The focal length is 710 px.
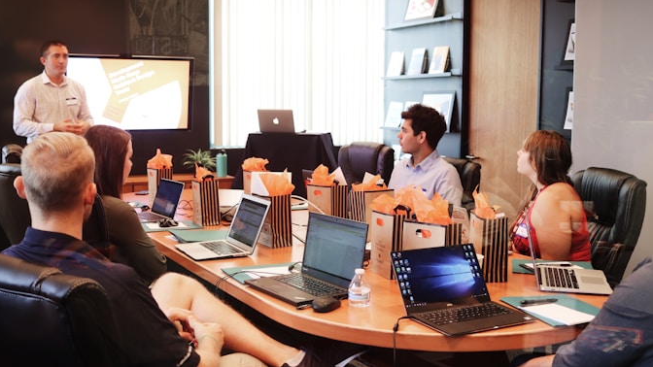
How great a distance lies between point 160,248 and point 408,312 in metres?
1.50

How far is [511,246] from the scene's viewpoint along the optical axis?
3.02m

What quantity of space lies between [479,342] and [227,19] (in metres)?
5.81

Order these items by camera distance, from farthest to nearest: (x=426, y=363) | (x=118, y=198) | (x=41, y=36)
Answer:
(x=41, y=36) → (x=118, y=198) → (x=426, y=363)

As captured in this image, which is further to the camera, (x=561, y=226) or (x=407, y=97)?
(x=407, y=97)

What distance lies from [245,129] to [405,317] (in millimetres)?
5485

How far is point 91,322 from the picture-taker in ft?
4.07

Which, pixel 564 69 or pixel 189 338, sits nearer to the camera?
pixel 189 338

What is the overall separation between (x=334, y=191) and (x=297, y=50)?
4444 millimetres

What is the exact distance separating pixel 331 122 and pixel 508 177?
276 centimetres

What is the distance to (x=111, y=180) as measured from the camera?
2919 millimetres

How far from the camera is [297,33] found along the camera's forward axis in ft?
24.9

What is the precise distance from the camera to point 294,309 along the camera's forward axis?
2.20 meters

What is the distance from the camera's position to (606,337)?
5.48 feet

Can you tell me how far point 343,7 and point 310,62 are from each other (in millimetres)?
722

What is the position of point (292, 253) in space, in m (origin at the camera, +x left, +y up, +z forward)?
(0.15, -0.30, 3.00)

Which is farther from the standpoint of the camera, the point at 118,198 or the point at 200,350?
the point at 118,198

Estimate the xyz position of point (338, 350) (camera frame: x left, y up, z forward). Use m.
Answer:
(-0.04, -0.55, 2.36)

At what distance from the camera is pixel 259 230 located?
3004 mm

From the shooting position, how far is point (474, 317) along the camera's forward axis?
6.81 feet

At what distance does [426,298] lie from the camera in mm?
2161

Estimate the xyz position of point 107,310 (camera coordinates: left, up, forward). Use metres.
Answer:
(0.40, -0.23, 1.28)

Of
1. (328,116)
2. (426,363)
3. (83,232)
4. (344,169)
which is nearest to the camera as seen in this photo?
(83,232)
